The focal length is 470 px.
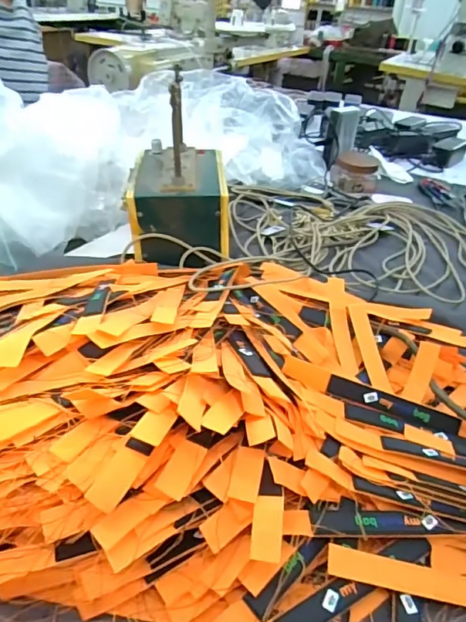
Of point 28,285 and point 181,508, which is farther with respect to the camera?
point 28,285

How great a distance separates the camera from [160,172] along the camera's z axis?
641 millimetres

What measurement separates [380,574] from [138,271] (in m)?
0.42

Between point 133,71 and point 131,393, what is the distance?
0.97m

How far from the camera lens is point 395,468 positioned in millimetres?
390

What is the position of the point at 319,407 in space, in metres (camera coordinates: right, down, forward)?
(0.078, 0.087, 0.422)

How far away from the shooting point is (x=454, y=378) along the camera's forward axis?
1.679 feet

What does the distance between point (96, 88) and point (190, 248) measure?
0.41m

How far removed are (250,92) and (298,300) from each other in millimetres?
535

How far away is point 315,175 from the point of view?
0.91m

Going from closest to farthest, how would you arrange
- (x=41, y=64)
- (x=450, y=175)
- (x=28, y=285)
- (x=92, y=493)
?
1. (x=92, y=493)
2. (x=28, y=285)
3. (x=450, y=175)
4. (x=41, y=64)

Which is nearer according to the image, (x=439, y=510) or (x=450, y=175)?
(x=439, y=510)

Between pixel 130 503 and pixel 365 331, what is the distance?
1.043ft

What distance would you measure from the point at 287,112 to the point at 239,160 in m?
0.18

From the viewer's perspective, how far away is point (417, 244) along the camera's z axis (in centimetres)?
78.6

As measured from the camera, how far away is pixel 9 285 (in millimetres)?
550

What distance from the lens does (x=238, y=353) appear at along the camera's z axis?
1.442 feet

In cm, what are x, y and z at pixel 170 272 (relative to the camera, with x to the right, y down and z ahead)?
(-8.2, -5.1, 61.7)

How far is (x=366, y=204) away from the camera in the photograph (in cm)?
87.2

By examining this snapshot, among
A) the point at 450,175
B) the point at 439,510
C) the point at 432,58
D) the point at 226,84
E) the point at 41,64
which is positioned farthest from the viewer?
the point at 432,58

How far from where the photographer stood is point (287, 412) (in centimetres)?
39.0

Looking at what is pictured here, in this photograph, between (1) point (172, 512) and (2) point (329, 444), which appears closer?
(1) point (172, 512)

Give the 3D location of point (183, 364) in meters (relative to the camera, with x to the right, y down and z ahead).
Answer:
(-0.041, 0.044, 0.382)
